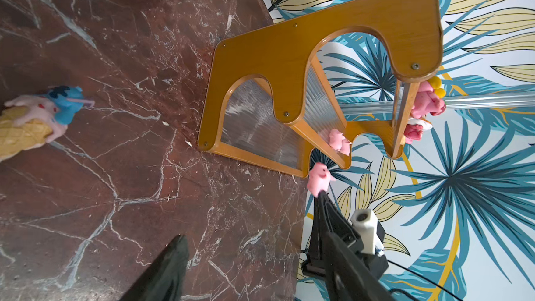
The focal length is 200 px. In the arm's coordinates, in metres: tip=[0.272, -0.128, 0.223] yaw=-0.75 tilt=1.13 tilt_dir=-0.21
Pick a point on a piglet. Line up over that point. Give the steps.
Piglet: at (319, 175)
Spot straight below the gripper: (63, 185)
Error right in the picture ≈ 0.227 m
Error up in the picture ≈ -0.014 m (as if seen from straight overhead; perspective puts the point's pixel above the landing spot)
Picture right, in the arm's axes = (cos(yaw), sin(yaw)) = (cos(-0.75), sin(-0.75)) = (0.732, -0.682)
Picture up, in the arm's axes = (-sin(yaw), cos(yaw)) = (0.682, 0.732)
Move = error right * picture right + error up * picture up = 0.227 * (0.732, -0.682) + (-0.014) * (0.682, 0.732) = (0.157, -0.165) m
Goal = tip + move = (0.272, -0.128) + (0.157, -0.165) = (0.429, -0.293) m
Length of the move = sqrt(0.157^2 + (-0.165)^2) = 0.228 m
Lined up before moving (within 0.02 m)? 0.228 >= 0.02, so no
